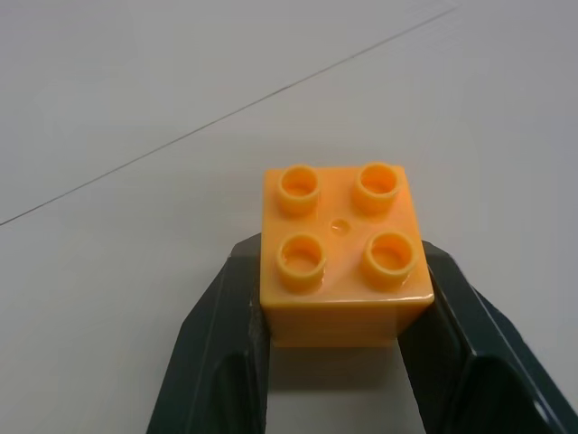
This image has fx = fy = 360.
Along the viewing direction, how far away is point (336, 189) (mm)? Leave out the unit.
79
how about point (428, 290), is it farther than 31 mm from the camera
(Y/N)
Y.
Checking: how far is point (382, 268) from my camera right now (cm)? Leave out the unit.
6.4
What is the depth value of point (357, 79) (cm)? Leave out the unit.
15.1
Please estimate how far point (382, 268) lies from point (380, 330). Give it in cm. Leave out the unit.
2.1
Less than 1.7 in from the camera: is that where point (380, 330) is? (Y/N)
N.
